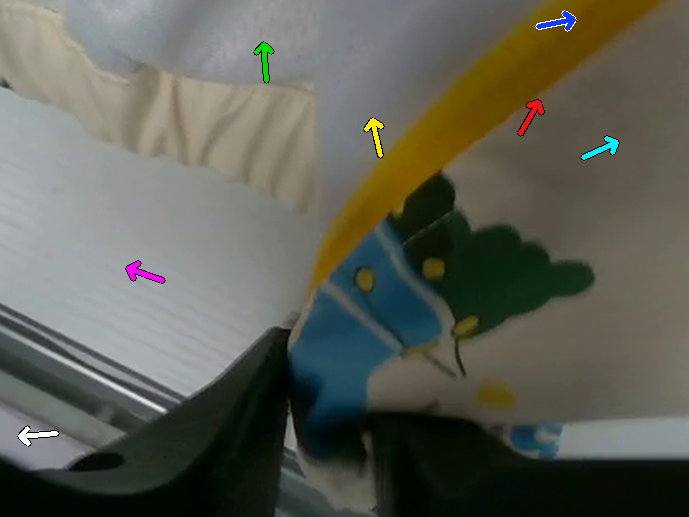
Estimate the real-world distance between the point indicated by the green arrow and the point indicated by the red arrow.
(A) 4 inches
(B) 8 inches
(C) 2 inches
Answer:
C
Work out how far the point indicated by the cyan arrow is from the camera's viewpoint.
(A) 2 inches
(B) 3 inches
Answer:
B
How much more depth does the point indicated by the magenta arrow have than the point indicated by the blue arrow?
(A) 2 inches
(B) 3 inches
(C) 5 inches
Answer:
B
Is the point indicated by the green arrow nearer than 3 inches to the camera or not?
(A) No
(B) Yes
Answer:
A
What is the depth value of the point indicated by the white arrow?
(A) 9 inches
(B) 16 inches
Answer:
A
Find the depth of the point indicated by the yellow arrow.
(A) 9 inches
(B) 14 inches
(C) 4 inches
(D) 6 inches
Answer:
C
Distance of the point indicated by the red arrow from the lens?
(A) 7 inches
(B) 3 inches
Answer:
B
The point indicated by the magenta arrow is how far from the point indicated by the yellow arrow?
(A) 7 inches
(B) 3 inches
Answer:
B
